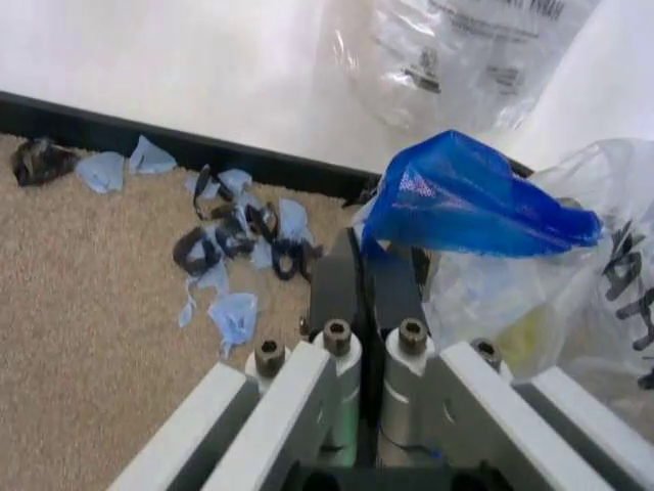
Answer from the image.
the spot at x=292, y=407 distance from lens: 6.5 centimeters
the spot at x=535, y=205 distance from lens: 13.1 centimeters
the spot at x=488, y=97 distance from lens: 40.0 centimeters
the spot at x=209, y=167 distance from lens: 49.7 centimeters
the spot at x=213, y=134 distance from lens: 47.9 centimeters
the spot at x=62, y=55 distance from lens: 38.5 centimeters
